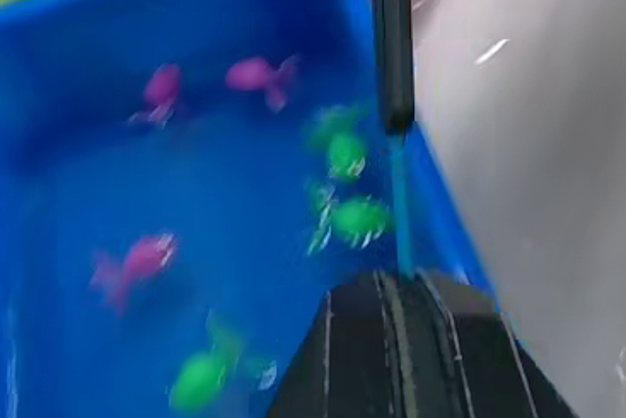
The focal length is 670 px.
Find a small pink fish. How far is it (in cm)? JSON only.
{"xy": [152, 253], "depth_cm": 28.7}
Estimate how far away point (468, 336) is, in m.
0.07
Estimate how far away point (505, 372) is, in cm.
6.7
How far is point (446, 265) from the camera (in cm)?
19.5
